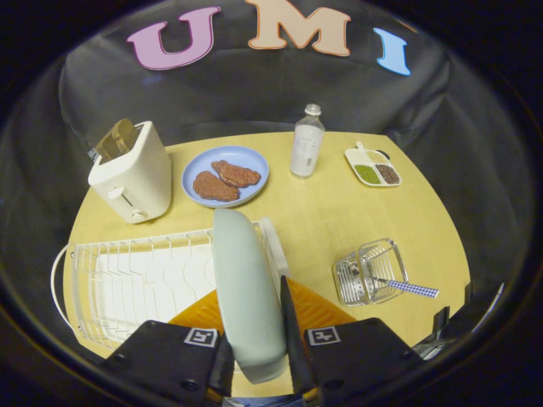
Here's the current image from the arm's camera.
Please give distance of pixel (206, 100) from the white dish rack at (124, 282). I need it in meters. Number only.
=> 0.698
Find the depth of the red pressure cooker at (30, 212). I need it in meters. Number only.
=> not in this picture
